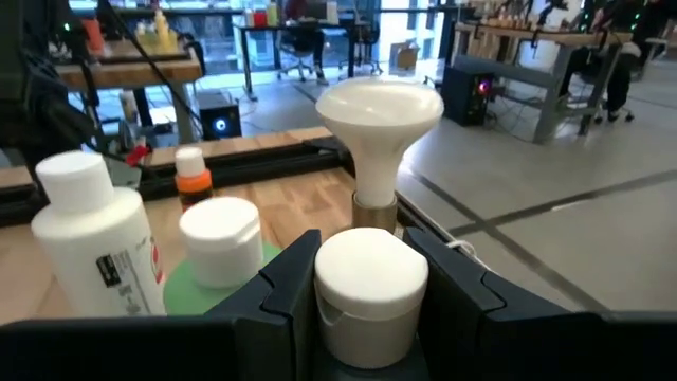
> Measure the gap from the fingertips to the white bottle at column 90, row 228. (Unit: cm) A rough figure will do.
About 14 cm.
> how far ahead along the gripper direction is the white cap at column 74, row 176
(Unit: cm) A rough figure will do.
About 6 cm.
> Could you tell me how far to the left or right the white cap at column 74, row 176 is from the fingers, in cm? A rough figure will do.
13 cm to the left.
